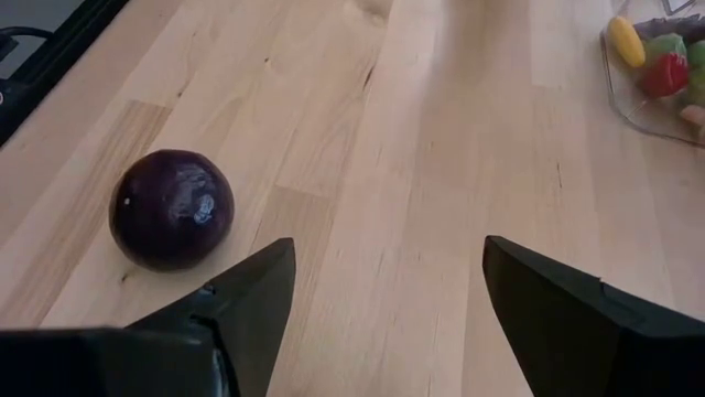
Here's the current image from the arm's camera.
Are my finger tips less than 30 centimeters off from the pepper near (664, 81)? Return a boolean. false
